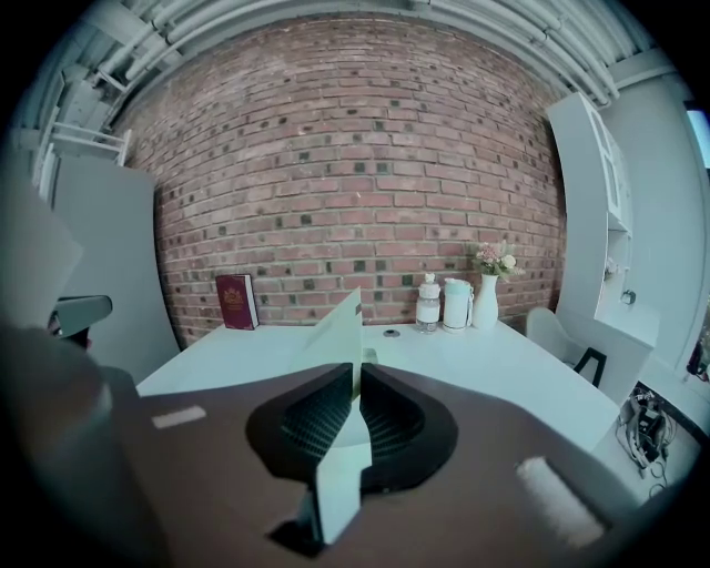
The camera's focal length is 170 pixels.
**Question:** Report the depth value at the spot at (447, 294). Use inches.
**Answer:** approximately 20.6 inches

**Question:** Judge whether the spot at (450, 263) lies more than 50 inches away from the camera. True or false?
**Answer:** false

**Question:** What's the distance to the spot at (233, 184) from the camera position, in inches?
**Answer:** approximately 20.2 inches

